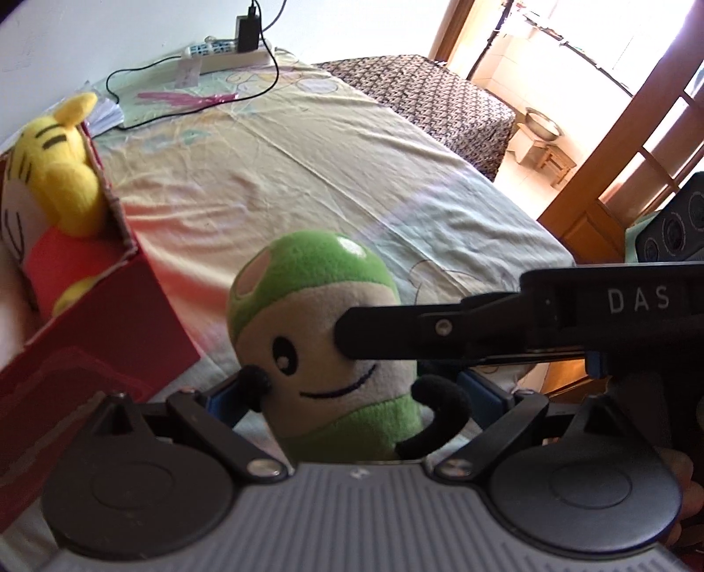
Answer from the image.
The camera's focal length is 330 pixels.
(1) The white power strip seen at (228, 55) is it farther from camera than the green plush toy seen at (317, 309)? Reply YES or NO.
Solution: YES.
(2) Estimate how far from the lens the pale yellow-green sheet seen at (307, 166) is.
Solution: About 34.2 centimeters.
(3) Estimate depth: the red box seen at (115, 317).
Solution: About 11.4 centimeters.
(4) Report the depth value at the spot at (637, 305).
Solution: About 6.1 centimeters.
